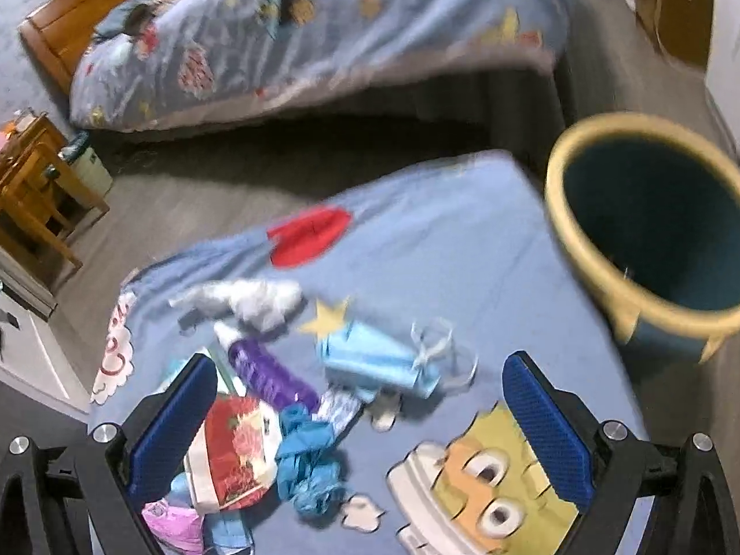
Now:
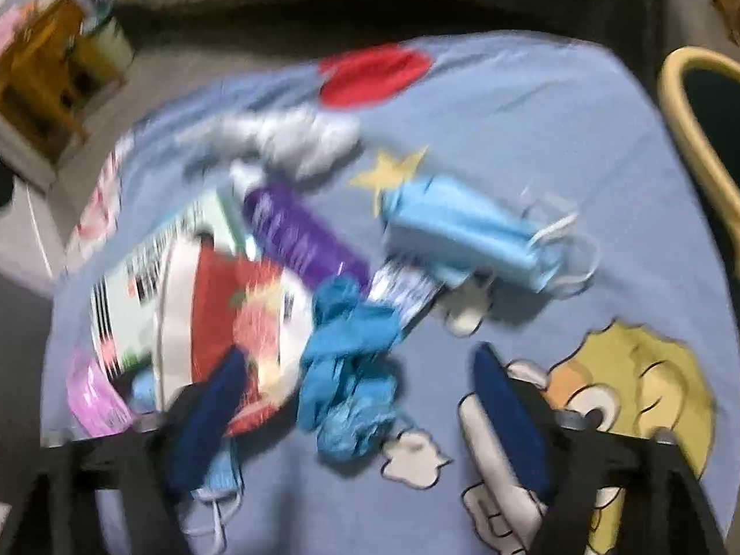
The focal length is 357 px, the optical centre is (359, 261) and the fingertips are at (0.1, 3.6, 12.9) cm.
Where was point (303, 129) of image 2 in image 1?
[261, 295]
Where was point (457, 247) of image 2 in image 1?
[364, 378]
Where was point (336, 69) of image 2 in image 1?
[280, 235]
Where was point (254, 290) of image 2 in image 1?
[243, 416]
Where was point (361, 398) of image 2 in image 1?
[315, 477]
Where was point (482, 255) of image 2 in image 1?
[380, 381]
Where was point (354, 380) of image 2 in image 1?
[310, 467]
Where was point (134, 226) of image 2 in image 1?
[147, 368]
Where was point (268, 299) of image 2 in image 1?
[252, 421]
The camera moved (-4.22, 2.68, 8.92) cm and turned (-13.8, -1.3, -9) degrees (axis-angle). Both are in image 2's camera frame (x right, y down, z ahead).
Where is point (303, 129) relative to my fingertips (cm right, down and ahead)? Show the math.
Same point in image 1: (261, 295)
Lens distortion: too large to triangulate
Estimated depth ≈ 20.8 cm
Right of the camera ≈ -3.5 cm
Down from the camera ≈ -8.1 cm
From the fingertips = (right, down, depth) − fingertips = (-3.5, -8.1, 20.8) − (0.1, 3.6, 12.9) = (-3.6, -11.7, 7.9) cm
Would closing now pinch that exact spot? no
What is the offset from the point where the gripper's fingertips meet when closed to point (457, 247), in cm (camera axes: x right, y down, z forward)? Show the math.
Same point in image 1: (364, 378)
Lens distortion: small
Without the rotation = (364, 378) rotated by (13.8, 1.3, 9) degrees = (361, 288)
Disparity in x = 361 − 457 = -96 px
Pixels from centre = 361 − 359 = 2 px
Depth = (focal length × move right − pixels from centre × move ahead) / disparity = (357 × (-4.22) − 2 × 8.92) / (-96) = (-1506.54 − 17.84) / (-96) = -1524.38 / (-96) = 15.9 cm
Right of the camera = (x − centre x) × depth / focal length = (457 − 359) × 15.9 / 357 = 4.4 cm
Down from the camera = (y − centre y) × depth / focal length = (247 − 261) × 15.9 / 357 = -0.6 cm
From the fingertips = (right, down, depth) − fingertips = (4.4, -0.6, 15.9) − (0.1, 3.6, 12.9) = (4.3, -4.2, 3.0) cm
Would closing now pinch that exact spot? no
